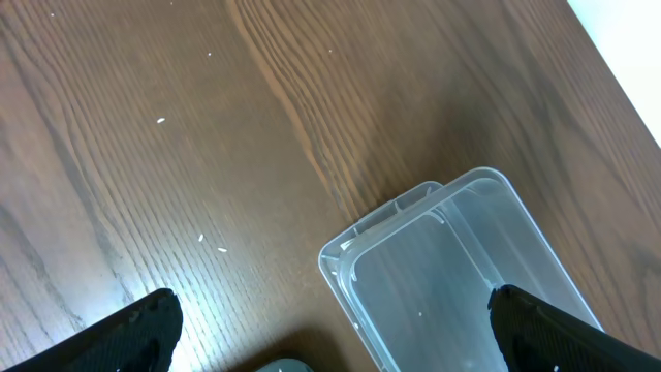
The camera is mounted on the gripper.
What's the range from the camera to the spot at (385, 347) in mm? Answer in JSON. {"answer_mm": 300}
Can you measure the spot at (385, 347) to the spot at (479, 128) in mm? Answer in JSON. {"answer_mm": 236}
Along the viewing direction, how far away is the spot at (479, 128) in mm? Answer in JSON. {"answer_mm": 349}
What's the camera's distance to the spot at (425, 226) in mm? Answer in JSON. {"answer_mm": 320}
